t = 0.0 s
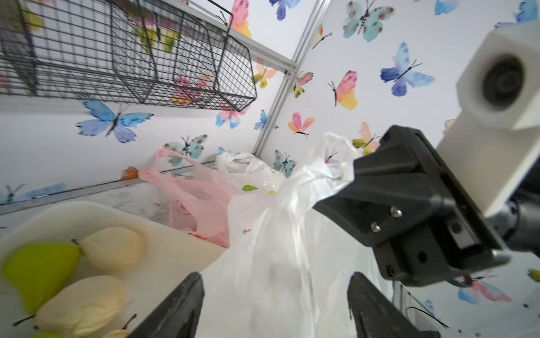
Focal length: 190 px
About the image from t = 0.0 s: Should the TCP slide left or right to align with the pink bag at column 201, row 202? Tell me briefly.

Going by the photo, left.

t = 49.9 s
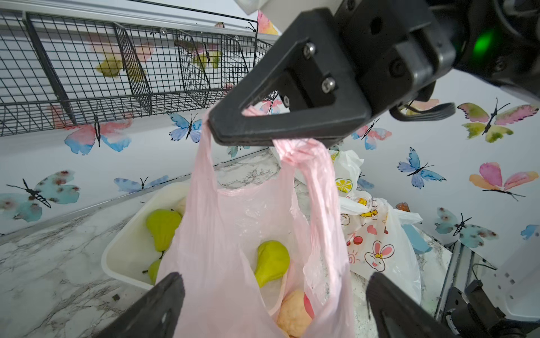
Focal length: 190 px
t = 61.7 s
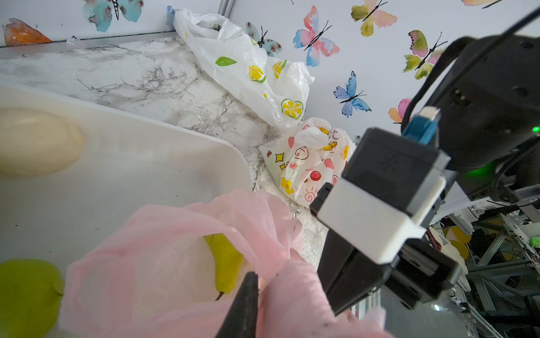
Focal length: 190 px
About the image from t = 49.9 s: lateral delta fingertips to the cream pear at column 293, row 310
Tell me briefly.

Roughly 38 mm to the right for the cream pear at column 293, row 310.

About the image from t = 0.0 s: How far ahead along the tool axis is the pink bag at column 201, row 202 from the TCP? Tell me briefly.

Approximately 237 mm.

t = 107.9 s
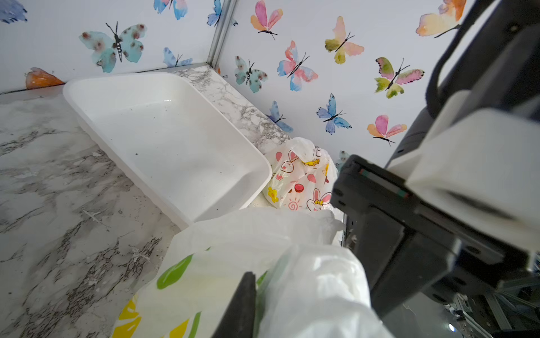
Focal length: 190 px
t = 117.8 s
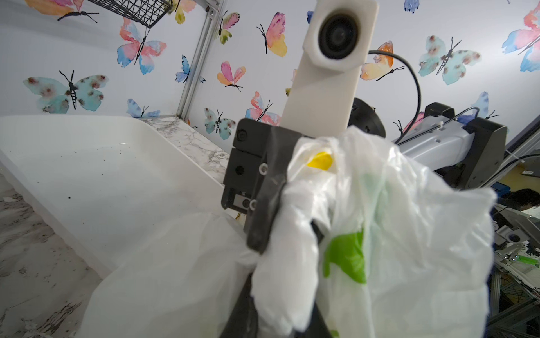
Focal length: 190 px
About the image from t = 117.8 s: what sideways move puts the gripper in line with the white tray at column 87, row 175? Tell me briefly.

350 mm to the left.

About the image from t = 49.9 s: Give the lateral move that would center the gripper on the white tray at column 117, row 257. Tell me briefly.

320 mm to the left, approximately.

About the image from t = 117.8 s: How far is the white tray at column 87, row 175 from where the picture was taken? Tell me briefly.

357 mm, roughly.

